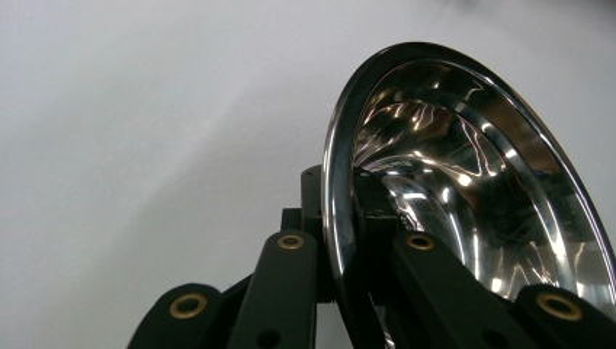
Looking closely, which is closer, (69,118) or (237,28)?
(69,118)

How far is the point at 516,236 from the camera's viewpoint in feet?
0.526

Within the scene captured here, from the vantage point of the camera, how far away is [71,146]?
0.158 m

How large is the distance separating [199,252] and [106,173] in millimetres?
62

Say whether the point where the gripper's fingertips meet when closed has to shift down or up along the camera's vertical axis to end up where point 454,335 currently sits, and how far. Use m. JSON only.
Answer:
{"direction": "down", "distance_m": 0.017}

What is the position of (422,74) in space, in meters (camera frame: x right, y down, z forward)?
(0.049, -0.043, 0.136)

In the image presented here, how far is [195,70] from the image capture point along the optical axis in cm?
18.7

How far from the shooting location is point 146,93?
0.577 ft

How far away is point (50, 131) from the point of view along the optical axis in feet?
0.520

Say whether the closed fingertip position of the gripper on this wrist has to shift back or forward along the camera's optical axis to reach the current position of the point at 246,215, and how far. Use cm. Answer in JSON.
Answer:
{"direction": "forward", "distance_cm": 5.1}

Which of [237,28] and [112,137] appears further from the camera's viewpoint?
[237,28]

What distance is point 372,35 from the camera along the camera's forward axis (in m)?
0.226

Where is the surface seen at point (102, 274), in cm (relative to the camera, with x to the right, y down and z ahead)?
(-9.4, 4.5, 14.2)

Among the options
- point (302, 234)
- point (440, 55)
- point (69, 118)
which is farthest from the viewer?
point (69, 118)

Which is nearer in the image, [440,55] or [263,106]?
[440,55]

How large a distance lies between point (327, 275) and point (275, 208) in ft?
0.306

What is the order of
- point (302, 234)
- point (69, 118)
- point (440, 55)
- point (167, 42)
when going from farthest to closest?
point (167, 42) > point (69, 118) > point (440, 55) > point (302, 234)

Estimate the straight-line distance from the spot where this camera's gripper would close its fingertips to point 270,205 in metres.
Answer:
0.064

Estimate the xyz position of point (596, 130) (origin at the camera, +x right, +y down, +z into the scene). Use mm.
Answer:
(222, -34, 241)

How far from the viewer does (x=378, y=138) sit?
15.6 centimetres

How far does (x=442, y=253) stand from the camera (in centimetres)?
6.9

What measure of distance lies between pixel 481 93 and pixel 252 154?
0.123 meters

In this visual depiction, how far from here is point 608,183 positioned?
0.225m

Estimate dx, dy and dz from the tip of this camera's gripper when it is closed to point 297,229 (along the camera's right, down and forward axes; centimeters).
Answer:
(-1.3, 0.8, -2.3)

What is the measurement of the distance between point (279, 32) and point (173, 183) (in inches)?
4.77

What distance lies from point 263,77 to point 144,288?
0.132 metres

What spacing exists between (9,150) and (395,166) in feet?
0.629
